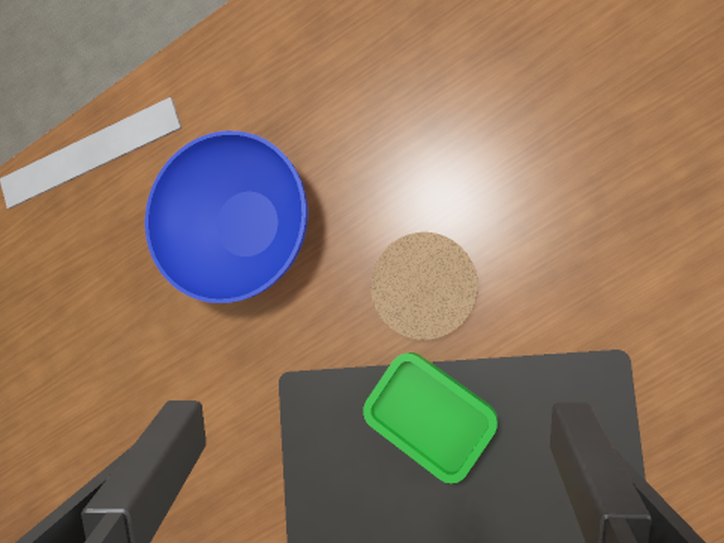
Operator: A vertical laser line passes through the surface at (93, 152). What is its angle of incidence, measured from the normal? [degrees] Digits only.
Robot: 0
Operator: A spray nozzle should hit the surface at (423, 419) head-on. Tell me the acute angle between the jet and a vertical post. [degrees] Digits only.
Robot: 0
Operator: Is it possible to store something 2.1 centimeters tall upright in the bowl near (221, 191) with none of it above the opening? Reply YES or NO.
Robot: YES.
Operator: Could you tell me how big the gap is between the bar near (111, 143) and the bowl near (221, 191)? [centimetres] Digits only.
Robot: 5.4
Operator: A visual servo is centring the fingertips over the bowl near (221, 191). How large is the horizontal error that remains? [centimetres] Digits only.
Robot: 21.6
